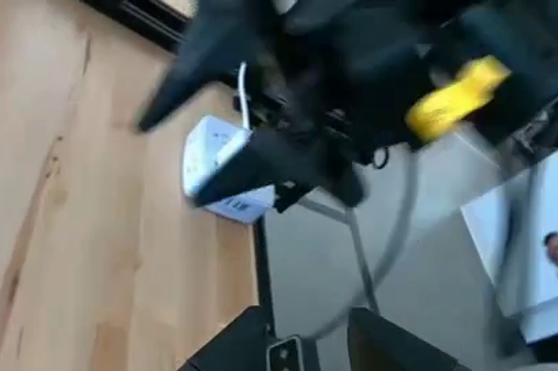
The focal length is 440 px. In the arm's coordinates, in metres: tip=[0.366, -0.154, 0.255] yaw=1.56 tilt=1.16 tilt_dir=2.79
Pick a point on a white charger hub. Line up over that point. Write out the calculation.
White charger hub: pixel (217, 138)
Where the gripper would land: below the picture
Offset right in the picture ≈ 0.073 m
Offset up in the picture ≈ 0.364 m
Picture right, in the arm's axes = (cos(yaw), sin(yaw)) = (cos(1.56), sin(1.56)) = (0.011, 1.000)
Picture up, in the arm's axes = (-sin(yaw), cos(yaw)) = (-1.000, 0.011)
Move = offset right · picture right + offset up · picture up = 0.073 · (0.011, 1.000) + 0.364 · (-1.000, 0.011) = (-0.363, 0.077) m
New position = tip + move = (0.366, -0.154) + (-0.363, 0.077) = (0.003, -0.077) m
Distance to move = √((-0.363)² + 0.077²) = 0.371 m
Lined up before moving (within 0.02 m)? 0.371 ≥ 0.02, so no
